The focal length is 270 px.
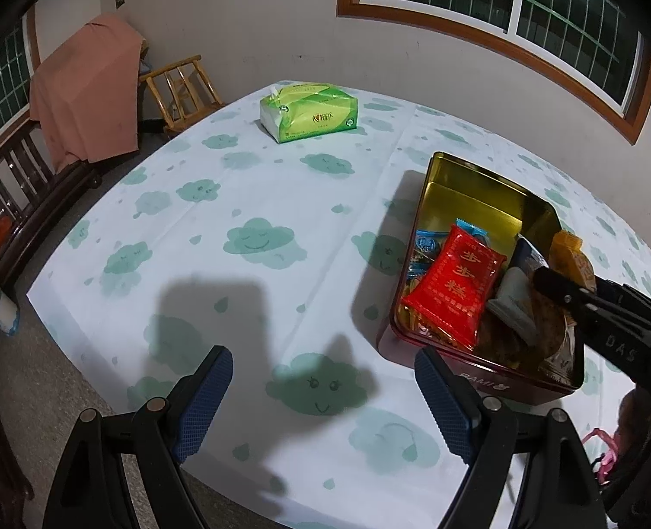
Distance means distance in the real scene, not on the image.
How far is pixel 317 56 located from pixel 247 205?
1215mm

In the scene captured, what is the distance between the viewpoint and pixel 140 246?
0.792 ft

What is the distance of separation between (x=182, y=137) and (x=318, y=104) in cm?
25.4

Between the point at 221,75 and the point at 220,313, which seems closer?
the point at 220,313

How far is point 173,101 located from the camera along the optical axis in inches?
49.03

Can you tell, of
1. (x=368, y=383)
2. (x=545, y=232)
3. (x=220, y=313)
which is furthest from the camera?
(x=545, y=232)

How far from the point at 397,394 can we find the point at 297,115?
364mm

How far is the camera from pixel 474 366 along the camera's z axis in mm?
137

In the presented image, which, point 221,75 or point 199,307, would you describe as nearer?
point 199,307

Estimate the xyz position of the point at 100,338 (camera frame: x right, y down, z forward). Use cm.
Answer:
(-21.1, 6.6, 17.6)

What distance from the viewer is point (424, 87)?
95.0cm

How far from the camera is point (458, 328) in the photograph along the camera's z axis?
16.2 centimetres

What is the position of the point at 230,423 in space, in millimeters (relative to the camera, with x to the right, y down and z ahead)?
(-65, 108, 151)

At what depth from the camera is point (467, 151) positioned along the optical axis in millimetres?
390

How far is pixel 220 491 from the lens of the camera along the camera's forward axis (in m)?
0.119

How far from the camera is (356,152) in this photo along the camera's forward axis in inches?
13.78

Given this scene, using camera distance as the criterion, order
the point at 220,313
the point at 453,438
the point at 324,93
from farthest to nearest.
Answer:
the point at 324,93 > the point at 220,313 > the point at 453,438

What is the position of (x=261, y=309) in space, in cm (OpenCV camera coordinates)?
(-5.1, 3.5, 20.5)

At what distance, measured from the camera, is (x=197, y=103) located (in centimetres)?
125.3

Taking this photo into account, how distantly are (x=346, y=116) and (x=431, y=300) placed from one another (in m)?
0.323

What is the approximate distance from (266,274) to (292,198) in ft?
0.336

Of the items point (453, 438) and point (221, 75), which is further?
point (221, 75)

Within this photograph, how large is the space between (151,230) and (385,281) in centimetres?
25.9
